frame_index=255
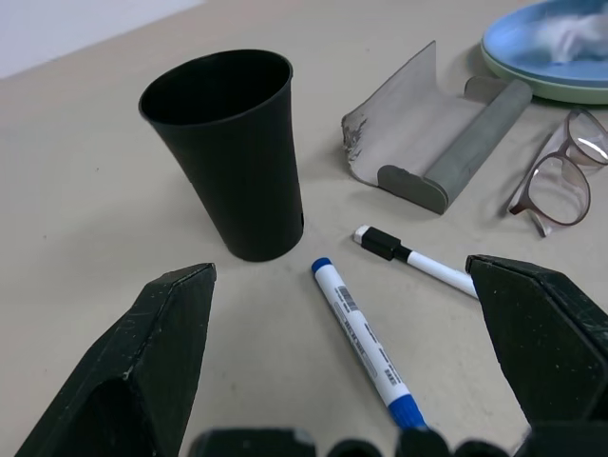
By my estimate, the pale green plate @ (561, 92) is 299 mm from the camera.
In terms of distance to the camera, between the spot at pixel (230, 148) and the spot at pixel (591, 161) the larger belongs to the spot at pixel (591, 161).
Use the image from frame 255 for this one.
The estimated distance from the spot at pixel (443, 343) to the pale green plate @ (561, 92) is 244 mm.
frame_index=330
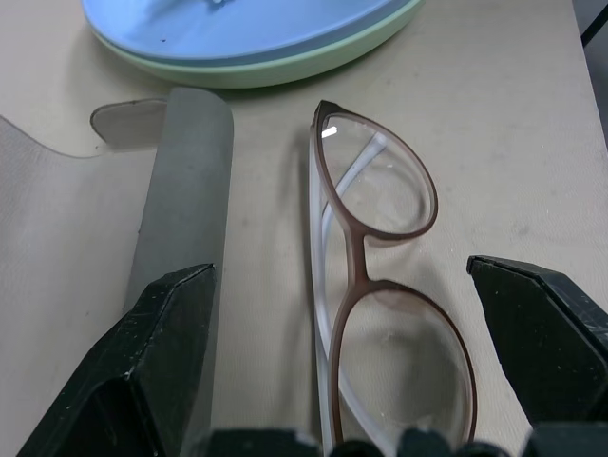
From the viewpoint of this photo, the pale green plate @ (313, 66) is 147 mm away.
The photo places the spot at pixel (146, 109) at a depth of 144 mm.
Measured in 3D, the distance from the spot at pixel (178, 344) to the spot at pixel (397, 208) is 83 mm.
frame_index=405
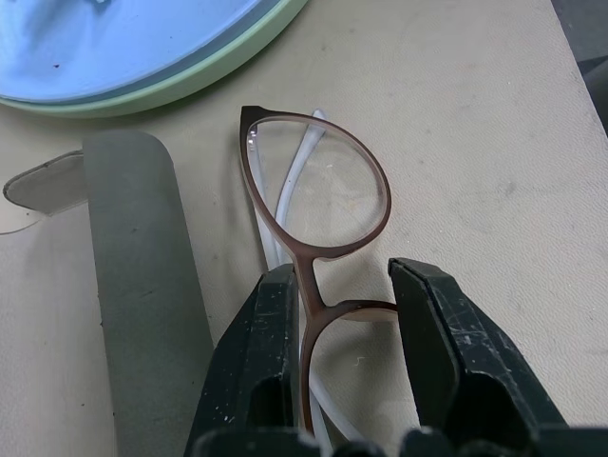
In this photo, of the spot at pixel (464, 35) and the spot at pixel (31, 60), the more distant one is the spot at pixel (31, 60).
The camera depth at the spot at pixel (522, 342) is 97 mm.
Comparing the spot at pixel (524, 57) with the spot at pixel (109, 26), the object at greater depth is the spot at pixel (109, 26).
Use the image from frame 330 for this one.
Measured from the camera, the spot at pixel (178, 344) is 74 mm away.
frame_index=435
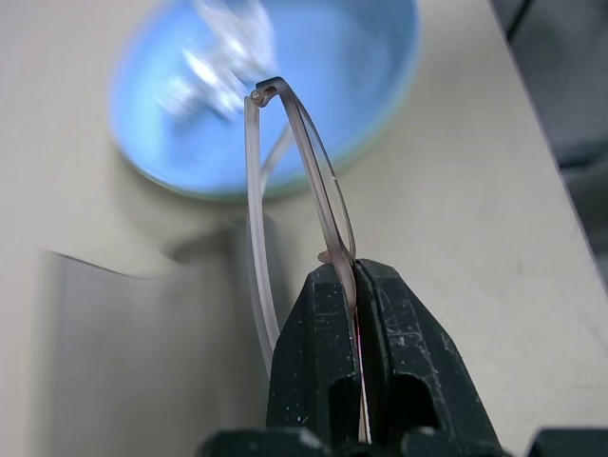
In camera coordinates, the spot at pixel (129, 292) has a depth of 188 mm.
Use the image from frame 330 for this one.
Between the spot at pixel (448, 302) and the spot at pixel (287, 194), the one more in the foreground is the spot at pixel (448, 302).
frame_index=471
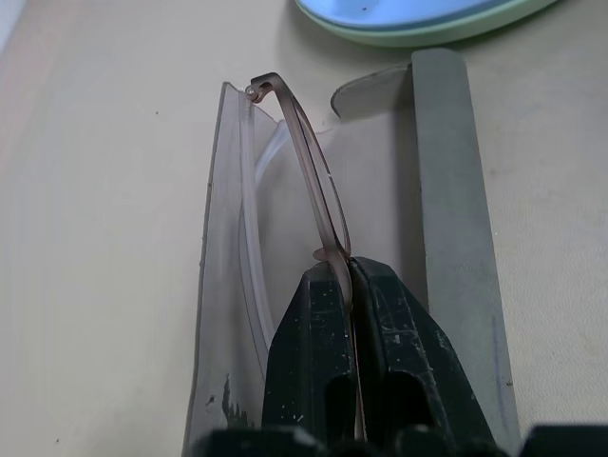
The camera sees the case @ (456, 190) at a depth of 118 mm.
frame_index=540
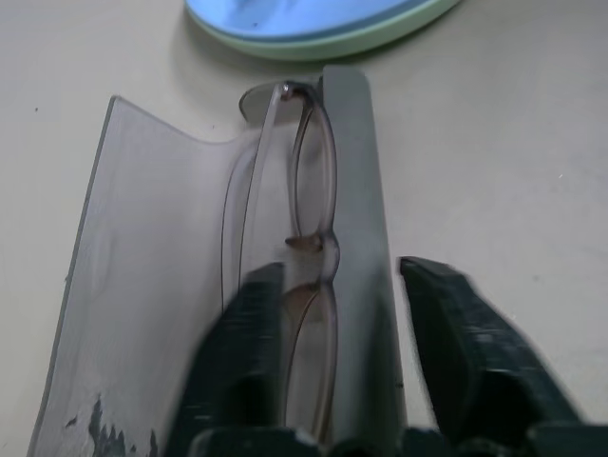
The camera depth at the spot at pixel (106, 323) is 131 mm.
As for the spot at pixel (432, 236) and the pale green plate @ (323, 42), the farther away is the pale green plate @ (323, 42).
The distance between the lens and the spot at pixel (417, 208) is 127 mm.
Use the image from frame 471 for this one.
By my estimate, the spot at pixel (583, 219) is 117 mm from the camera.
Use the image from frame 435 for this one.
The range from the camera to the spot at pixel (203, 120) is 226 mm.
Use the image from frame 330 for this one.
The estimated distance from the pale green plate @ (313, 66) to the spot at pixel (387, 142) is 44 mm.
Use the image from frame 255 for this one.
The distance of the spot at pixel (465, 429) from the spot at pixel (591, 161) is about 208 mm.
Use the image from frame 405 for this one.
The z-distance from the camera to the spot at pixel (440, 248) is 111 mm.
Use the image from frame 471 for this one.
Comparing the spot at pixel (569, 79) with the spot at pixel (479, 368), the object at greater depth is the spot at pixel (569, 79).
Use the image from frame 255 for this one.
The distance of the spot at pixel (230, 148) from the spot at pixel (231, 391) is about 119 mm.
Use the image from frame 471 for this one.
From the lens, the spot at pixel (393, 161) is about 159 mm away.
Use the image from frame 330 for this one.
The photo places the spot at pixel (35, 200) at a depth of 150 mm.
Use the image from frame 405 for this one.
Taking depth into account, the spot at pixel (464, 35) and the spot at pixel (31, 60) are 187 mm apart.
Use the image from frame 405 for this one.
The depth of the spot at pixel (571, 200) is 107 mm.
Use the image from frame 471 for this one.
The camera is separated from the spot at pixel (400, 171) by 155 mm.
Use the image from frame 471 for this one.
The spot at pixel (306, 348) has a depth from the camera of 65 mm.
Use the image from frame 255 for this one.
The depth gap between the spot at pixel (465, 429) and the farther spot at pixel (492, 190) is 86 mm.
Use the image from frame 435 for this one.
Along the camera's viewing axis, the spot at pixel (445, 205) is 176 mm out.
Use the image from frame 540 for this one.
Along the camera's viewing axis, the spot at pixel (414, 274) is 98 mm out.
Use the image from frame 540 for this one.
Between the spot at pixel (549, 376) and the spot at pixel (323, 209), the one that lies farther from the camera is the spot at pixel (323, 209).
